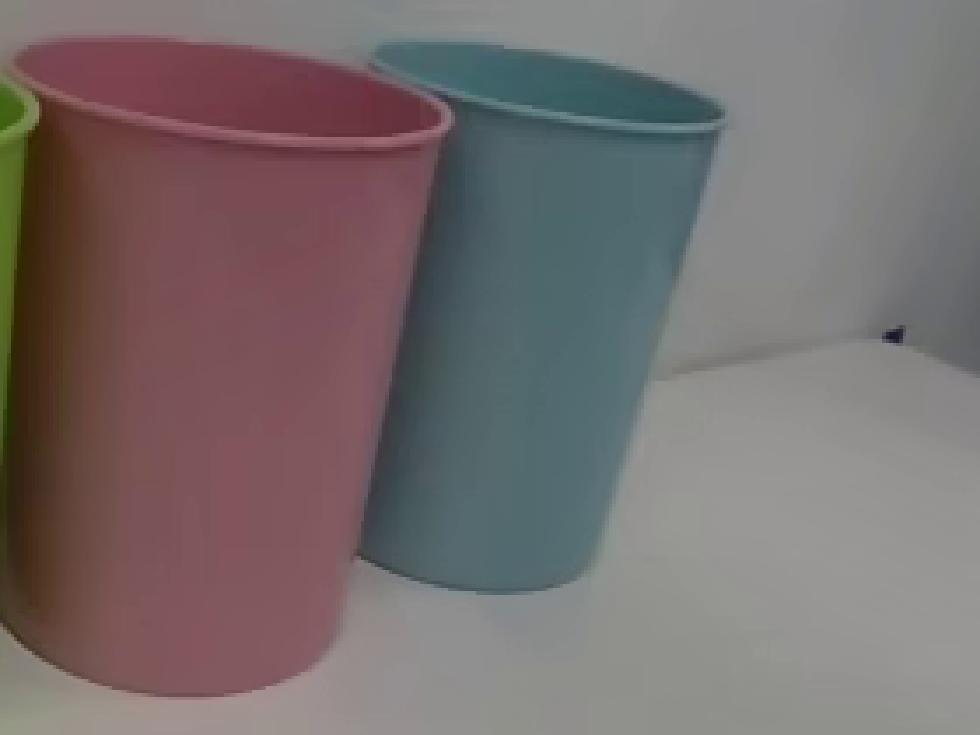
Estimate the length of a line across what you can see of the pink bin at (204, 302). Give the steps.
True span ~ 26.8 cm
Edge pixels: (215, 689), (234, 49)
Span in the image = sqrt((234 - 215)**2 + (689 - 49)**2) = 640 px
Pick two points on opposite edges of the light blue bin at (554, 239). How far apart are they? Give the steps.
True span ~ 26.3 cm
Edge pixels: (534, 591), (550, 52)
Span in the image = sqrt((550 - 534)**2 + (591 - 52)**2) = 539 px
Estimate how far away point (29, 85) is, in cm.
48.2
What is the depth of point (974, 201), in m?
1.095
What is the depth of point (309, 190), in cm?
45.4
